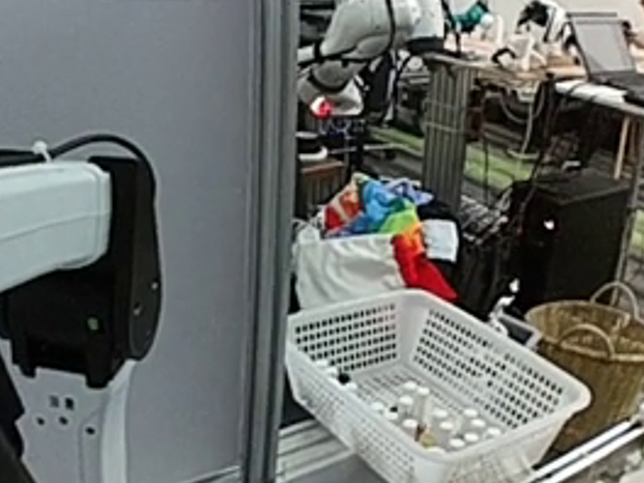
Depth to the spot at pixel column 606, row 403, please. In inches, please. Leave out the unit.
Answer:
85.0
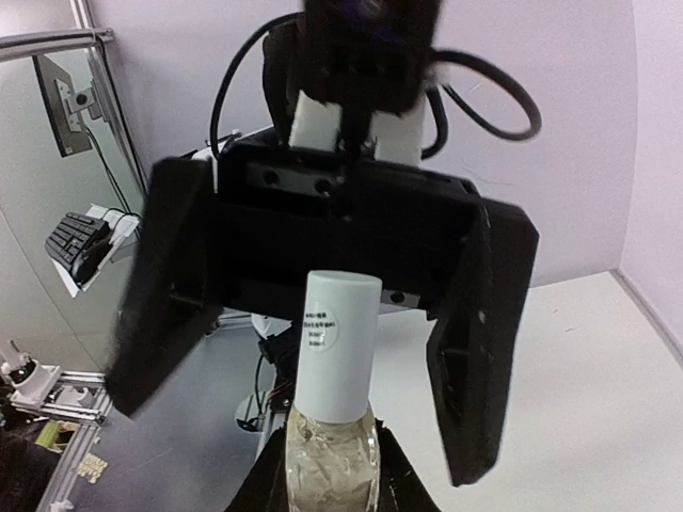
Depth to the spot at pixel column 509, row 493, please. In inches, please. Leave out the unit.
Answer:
16.1
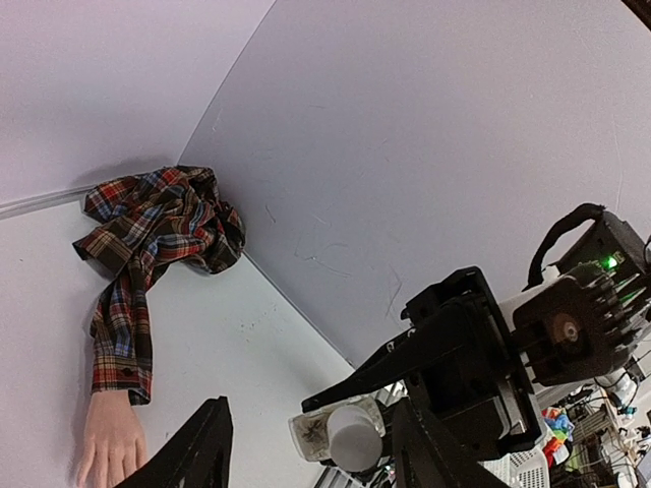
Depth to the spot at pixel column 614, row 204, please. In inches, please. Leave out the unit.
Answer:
18.4
